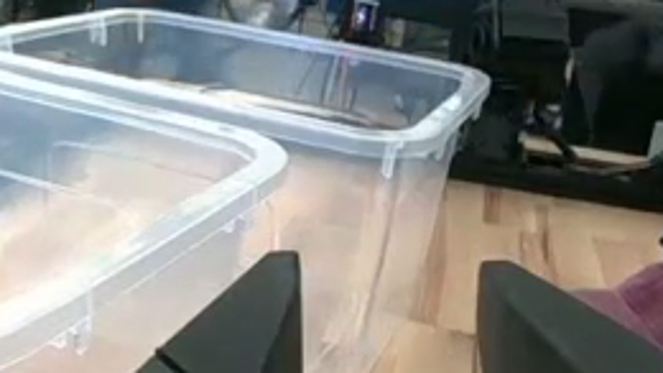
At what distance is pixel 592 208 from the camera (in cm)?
67.2

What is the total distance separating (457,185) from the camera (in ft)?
2.31

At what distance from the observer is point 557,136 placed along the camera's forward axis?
0.73 meters

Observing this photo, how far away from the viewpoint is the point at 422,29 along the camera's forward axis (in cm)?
92.1

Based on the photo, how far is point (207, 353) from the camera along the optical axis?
77mm

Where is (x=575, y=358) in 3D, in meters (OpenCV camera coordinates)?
(0.023, 0.016, 0.078)

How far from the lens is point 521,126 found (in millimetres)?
710

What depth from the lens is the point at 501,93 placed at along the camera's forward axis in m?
0.71

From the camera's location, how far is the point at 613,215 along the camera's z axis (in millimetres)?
658

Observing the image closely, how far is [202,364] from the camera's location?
0.07m

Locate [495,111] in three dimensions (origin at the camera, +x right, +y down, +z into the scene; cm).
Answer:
(14.1, -6.5, 70.9)
